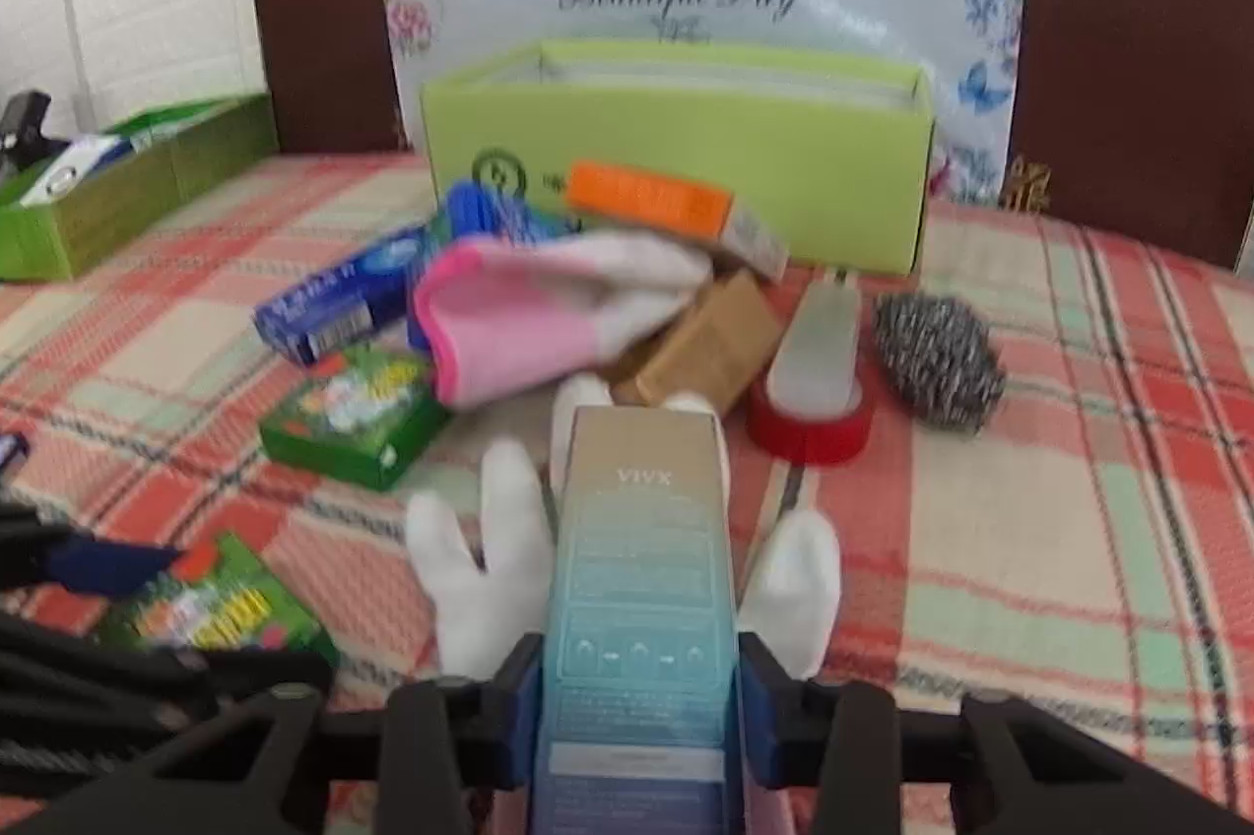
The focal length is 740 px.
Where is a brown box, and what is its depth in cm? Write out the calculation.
Pixel: (724, 341)
Edges: (673, 323), (735, 402)
Size in the image = √((735 - 673)² + (402 - 323)²) = 100 px
Actual size ≈ 3.6 cm
Depth = focal length × actual size / size in the image = 740 × 3.6 / 100 = 26.6 cm
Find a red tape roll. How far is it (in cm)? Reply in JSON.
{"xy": [818, 443], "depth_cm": 24.8}
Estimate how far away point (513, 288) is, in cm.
21.7
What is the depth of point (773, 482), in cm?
24.7
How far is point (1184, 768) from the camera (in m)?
0.153
